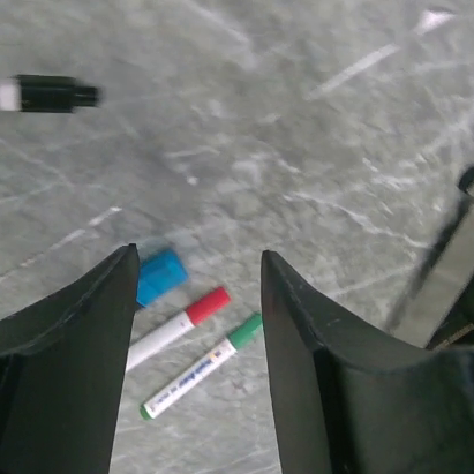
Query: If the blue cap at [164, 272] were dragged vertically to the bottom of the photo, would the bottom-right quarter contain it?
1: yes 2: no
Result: 2
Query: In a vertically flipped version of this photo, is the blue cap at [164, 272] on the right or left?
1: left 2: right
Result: 1
